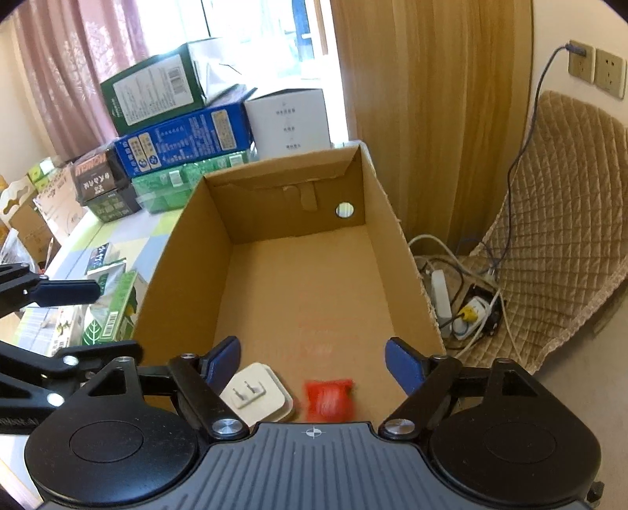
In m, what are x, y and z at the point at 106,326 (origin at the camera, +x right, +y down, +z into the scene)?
(-0.264, 0.070, 0.305)

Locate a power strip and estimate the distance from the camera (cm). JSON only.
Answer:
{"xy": [439, 290], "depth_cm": 66.5}

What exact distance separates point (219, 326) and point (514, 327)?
66.6 centimetres

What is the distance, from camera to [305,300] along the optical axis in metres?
0.357

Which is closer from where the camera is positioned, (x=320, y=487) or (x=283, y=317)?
(x=320, y=487)

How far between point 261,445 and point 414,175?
77.8 cm

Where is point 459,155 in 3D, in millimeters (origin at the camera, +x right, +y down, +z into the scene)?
(387, -308, 665)

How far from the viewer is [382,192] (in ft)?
0.852

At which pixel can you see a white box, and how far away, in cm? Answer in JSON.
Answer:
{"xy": [290, 117], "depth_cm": 44.3}

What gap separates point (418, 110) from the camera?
585 mm

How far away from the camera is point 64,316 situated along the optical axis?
1.081 feet

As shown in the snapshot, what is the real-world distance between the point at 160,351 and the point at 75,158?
2.062m

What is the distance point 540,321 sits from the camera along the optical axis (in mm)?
520

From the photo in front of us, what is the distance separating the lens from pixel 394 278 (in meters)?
0.270

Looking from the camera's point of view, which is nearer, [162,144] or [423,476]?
[423,476]

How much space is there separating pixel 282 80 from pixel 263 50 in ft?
5.096

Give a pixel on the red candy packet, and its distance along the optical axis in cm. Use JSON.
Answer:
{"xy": [329, 399], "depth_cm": 24.5}

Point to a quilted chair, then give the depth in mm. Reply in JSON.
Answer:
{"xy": [557, 219], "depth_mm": 455}

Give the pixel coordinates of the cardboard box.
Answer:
[376, 204]

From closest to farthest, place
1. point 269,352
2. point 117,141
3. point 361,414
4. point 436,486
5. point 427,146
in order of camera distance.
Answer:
point 436,486
point 361,414
point 269,352
point 117,141
point 427,146

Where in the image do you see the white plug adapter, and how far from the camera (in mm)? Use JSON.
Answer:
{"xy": [259, 398], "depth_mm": 248}

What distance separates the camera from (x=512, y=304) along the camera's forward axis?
0.627m

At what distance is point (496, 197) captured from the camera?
751 millimetres
